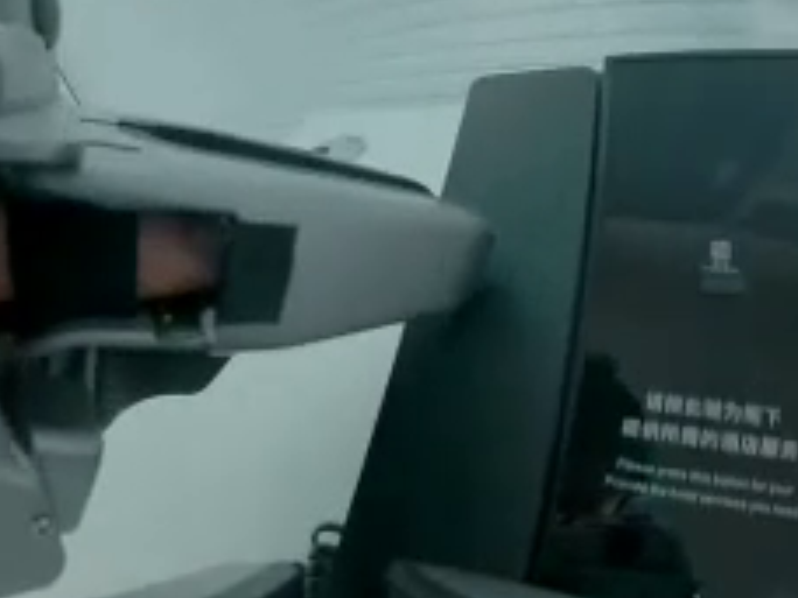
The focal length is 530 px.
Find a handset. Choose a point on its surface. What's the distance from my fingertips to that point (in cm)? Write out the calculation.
Where the fingertips would meet: at (327, 566), depth ~ 10.7 cm
Handset: at (519, 309), depth ~ 13.7 cm
Forward = object depth - fingertip depth = 13.7 - 10.7 = 3.0 cm
Right of the fingertips ~ 4.9 cm
Down from the fingertips ~ -5.5 cm
Total distance = sqrt(forward**2 + right**2 + down**2) = sqrt(3.0**2 + 4.9**2 + (-5.5)**2) = 8.0 cm
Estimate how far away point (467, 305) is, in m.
0.14
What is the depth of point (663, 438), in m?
0.11
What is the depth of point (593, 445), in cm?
11.6
